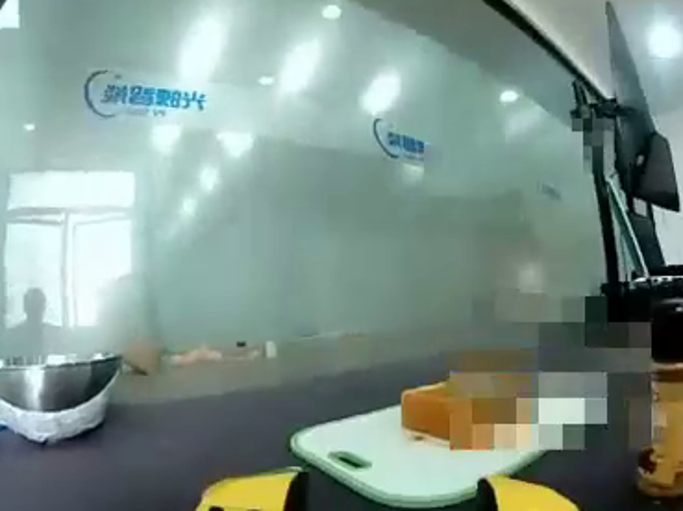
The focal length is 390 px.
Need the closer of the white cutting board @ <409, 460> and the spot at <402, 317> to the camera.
Pretty sure it's the white cutting board @ <409, 460>.
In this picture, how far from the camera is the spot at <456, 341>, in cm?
101.3 centimetres, roughly.
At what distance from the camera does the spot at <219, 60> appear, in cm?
That's 72.6 centimetres.
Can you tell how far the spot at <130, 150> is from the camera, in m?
About 0.610 metres from the camera.
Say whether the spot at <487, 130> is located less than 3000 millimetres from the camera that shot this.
Yes
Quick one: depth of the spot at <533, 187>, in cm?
Maybe 140.7 centimetres.
